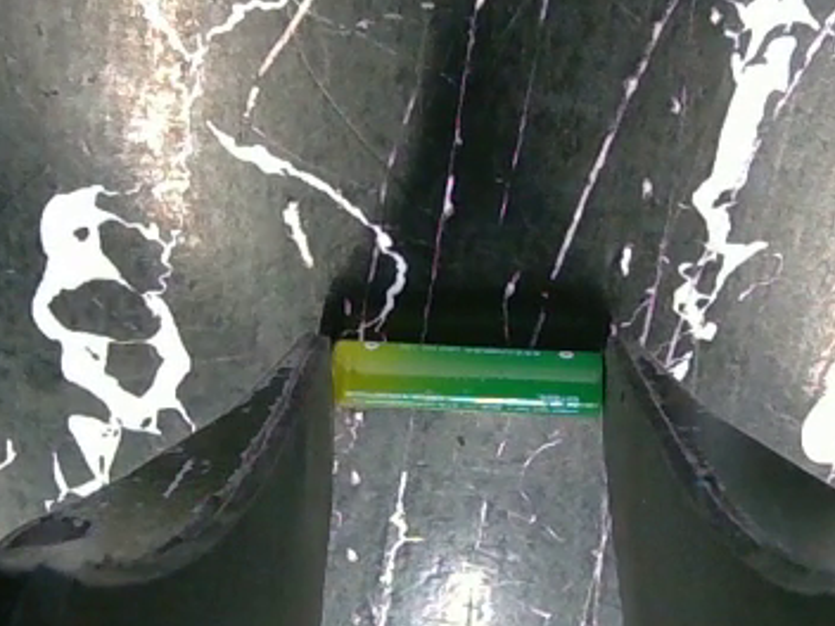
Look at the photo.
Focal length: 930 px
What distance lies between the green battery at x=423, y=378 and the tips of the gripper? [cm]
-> 0.9 cm
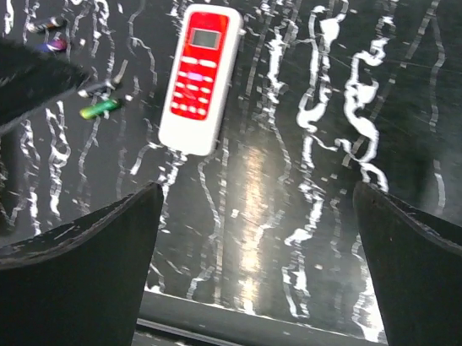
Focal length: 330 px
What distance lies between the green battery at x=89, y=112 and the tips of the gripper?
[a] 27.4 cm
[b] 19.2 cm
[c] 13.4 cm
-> a
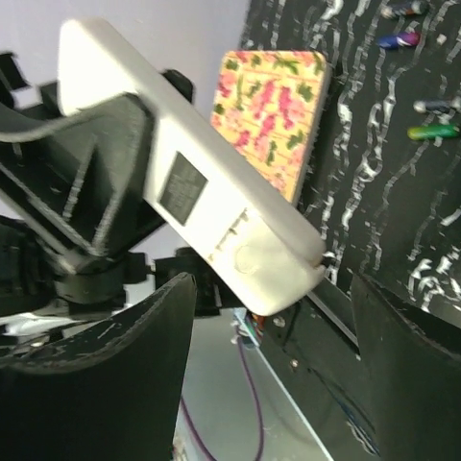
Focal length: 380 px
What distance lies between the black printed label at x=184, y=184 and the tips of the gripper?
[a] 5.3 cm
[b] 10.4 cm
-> a
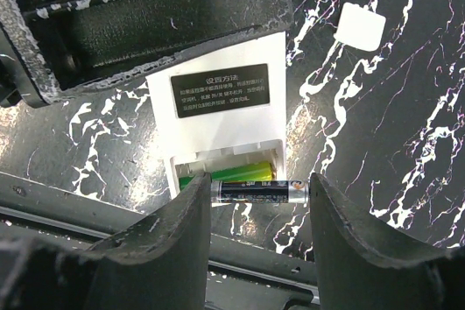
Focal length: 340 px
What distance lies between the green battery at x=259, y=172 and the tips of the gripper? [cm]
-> 1.0 cm
